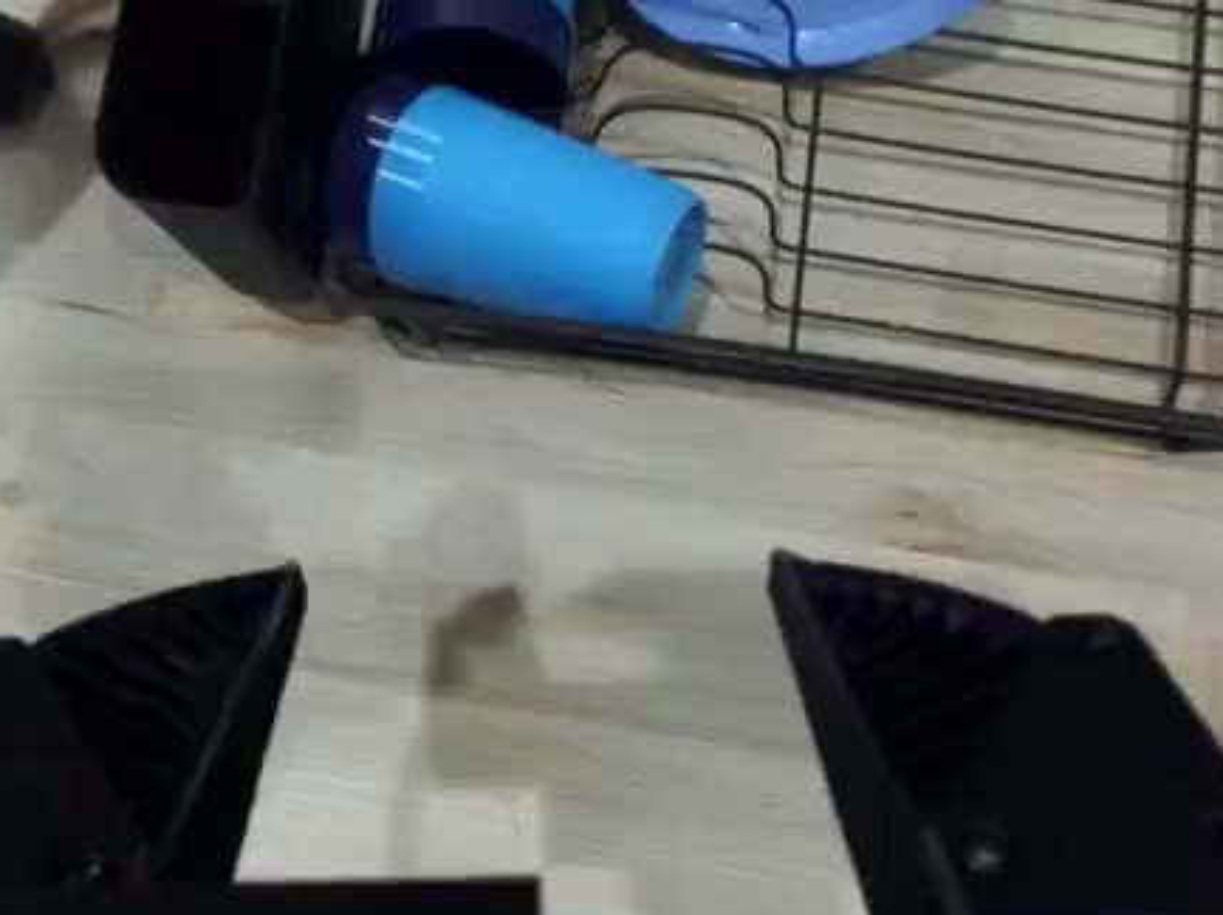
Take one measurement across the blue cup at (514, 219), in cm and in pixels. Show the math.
Physical span: about 6.4 cm
Edge pixels: (494, 308), (536, 124)
Span in pixels = sqrt((536 - 494)^2 + (308 - 124)^2) = 189 px
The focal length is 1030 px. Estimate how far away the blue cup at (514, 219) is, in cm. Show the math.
Distance = focal length * physical span / span in pixels = 1030 * 6.4 / 189 = 34.9 cm
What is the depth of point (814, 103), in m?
0.457
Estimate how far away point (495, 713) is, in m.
0.422
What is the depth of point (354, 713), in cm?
42.3
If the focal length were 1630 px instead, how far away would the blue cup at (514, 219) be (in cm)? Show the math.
Distance = focal length * physical span / span in pixels = 1630 * 6.4 / 189 = 55.2 cm
